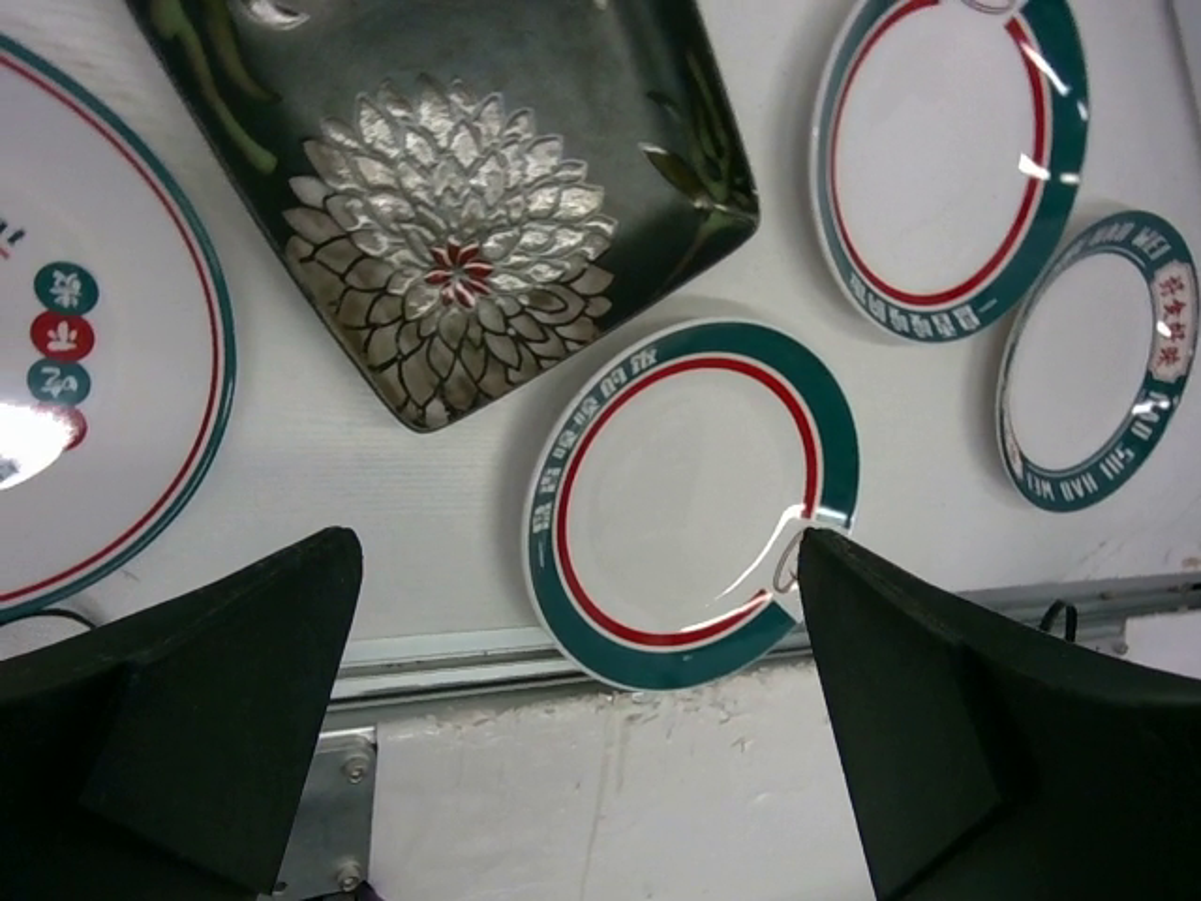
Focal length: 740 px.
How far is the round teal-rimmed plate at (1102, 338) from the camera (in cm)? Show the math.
True span ≈ 19.9 cm
Opposite edges: (1040, 505), (1156, 215)
Apparent span = √((1156 - 1040)² + (505 - 215)²) = 312 px
Distance from the camera = focal length × true span / apparent span = 740 × 19.9 / 312 = 47.2 cm
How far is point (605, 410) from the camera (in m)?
0.35
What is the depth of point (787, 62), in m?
0.35
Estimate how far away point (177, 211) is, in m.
0.25
